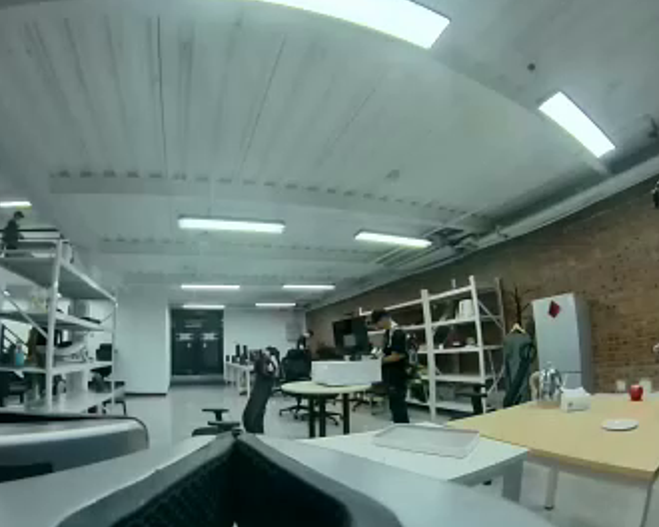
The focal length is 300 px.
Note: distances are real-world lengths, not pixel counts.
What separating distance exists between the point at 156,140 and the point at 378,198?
2531 mm

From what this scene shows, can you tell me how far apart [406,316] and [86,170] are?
18.220 ft

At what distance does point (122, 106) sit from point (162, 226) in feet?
7.264

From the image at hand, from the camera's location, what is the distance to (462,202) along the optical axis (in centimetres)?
404.2

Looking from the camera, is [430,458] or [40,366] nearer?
[430,458]

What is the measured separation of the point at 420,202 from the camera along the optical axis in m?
3.947

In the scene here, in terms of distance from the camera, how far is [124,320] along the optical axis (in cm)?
548.7

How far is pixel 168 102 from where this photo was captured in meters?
1.775

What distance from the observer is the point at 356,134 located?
2.525 meters

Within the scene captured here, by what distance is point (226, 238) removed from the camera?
14.496 ft

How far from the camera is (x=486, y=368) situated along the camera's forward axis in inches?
164.91

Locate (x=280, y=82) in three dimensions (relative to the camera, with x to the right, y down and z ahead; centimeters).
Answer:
(-26.7, -120.5, 185.6)

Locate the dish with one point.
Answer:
(620, 426)

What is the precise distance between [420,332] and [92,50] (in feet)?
19.068

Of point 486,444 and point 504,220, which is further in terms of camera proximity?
point 504,220

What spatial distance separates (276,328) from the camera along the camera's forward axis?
265.50 inches

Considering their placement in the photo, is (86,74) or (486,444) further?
(86,74)

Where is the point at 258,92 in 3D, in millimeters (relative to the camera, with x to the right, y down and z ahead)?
(-427, -1181, 1904)
